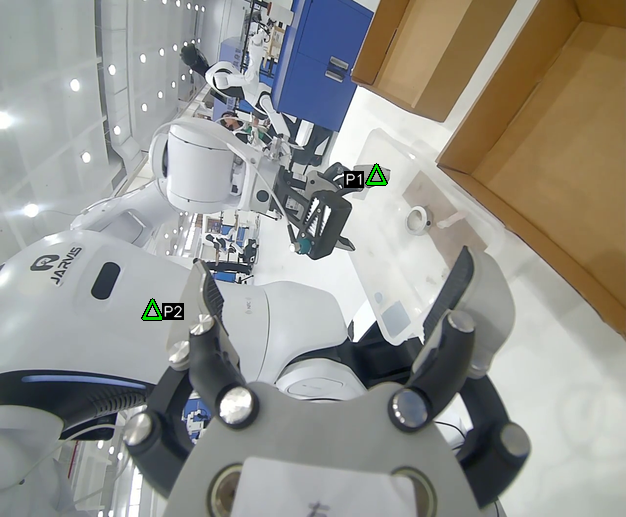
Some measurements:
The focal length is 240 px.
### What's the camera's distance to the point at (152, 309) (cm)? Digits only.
35.5

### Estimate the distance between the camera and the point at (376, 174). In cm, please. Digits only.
30.6

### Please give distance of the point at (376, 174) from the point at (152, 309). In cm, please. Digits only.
39.5

